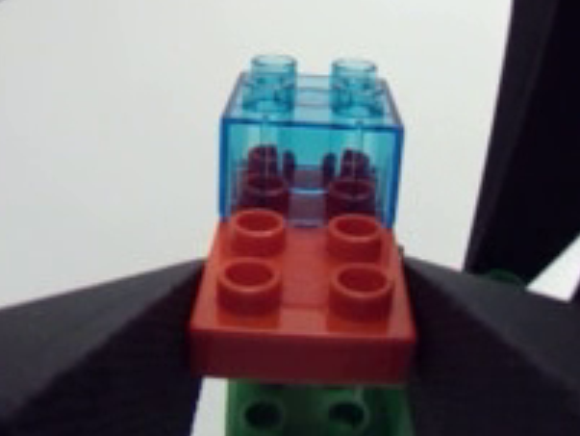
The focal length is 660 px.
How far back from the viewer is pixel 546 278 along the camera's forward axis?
0.288 m

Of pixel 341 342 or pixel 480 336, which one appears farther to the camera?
pixel 341 342

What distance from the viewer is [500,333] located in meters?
0.061

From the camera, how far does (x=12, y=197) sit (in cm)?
38.5

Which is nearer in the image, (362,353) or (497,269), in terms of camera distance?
(362,353)

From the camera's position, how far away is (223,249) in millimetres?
107

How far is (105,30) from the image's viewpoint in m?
0.506

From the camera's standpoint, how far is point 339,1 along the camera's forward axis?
18.91 inches

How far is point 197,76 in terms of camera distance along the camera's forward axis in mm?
441

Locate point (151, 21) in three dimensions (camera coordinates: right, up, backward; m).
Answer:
(-0.113, 0.155, -0.503)

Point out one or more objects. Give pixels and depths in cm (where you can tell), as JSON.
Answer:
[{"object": "red brick", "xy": [307, 290], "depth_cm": 9.9}, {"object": "clear blue brick", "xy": [315, 148]}]

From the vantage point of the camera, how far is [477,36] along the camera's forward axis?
423mm

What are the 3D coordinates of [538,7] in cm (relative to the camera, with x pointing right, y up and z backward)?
(4.7, 3.8, -11.2)

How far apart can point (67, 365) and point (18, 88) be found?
46.9cm

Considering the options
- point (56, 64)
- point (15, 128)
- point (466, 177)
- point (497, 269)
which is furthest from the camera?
point (56, 64)

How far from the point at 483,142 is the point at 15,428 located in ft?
1.126

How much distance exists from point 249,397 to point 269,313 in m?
0.025

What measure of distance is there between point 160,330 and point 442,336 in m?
0.035
